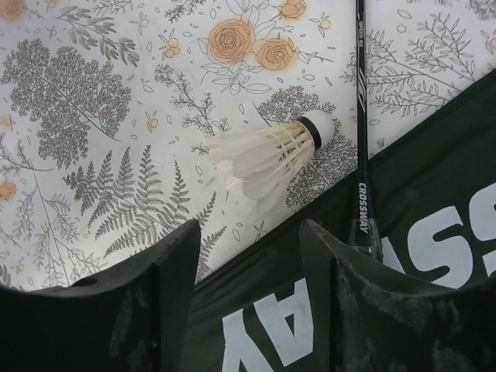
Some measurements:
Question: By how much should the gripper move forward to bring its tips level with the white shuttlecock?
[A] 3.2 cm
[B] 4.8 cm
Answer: B

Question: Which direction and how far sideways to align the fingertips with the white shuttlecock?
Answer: Right 0.7 cm

